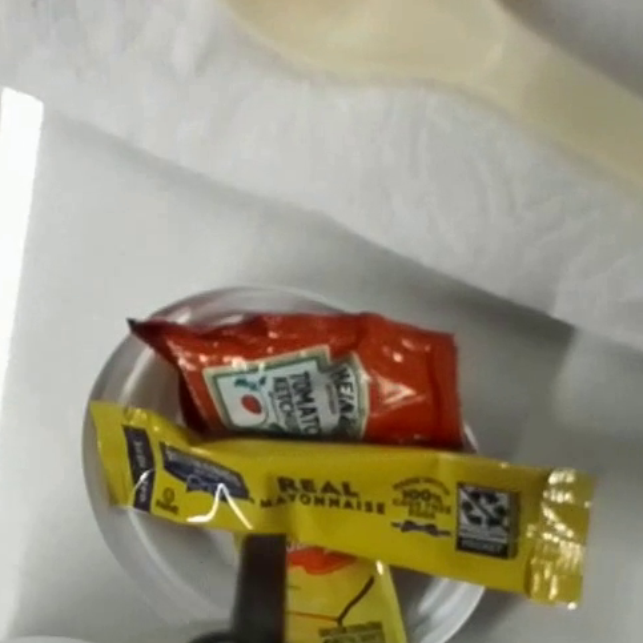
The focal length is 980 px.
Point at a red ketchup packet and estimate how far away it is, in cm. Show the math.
Location: (292, 376)
Edge pixels: (173, 364), (457, 385)
Span in the image = √((457 - 173)² + (385 - 364)²) = 285 px
Physical span ≈ 5.5 cm
Depth = focal length × physical span / span in the image = 980 × 5.5 / 285 = 18.9 cm
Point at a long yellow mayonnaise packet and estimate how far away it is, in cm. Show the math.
Location: (458, 515)
Edge pixels: (103, 465), (583, 540)
Span in the image = √((583 - 103)² + (540 - 465)²) = 486 px
Physical span ≈ 10.0 cm
Depth = focal length × physical span / span in the image = 980 × 10.0 / 486 = 20.2 cm
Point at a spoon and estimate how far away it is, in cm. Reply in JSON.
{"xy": [429, 29], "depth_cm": 16.5}
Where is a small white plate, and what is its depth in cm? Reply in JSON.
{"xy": [180, 559], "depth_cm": 22.7}
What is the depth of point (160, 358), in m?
0.199
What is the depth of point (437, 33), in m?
0.165
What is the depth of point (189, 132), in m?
0.185
